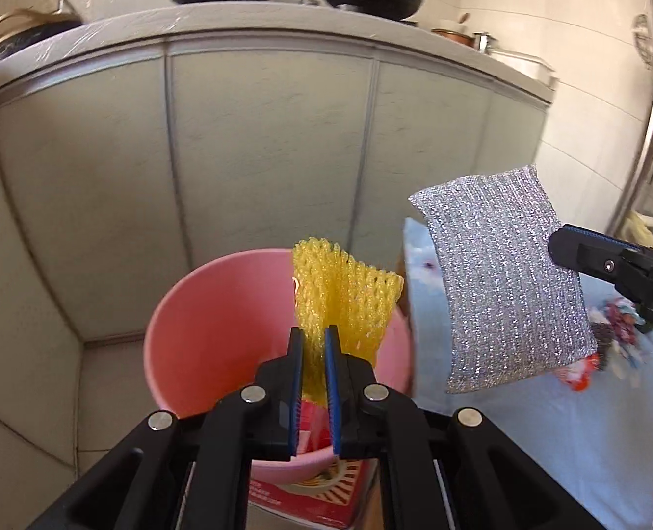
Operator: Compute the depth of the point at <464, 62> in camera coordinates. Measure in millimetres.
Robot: The camera is 549 mm from the point at <464, 62>.
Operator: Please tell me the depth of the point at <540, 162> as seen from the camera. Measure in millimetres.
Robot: I'd estimate 875 mm.
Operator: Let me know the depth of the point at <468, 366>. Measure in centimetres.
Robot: It's about 14.6 cm away.
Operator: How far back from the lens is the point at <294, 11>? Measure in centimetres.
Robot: The point at <294, 11> sits about 37.7 cm away.
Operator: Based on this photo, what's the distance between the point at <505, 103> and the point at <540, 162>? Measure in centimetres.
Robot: Just about 34.5 cm.
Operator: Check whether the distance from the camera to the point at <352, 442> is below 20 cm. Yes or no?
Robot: yes
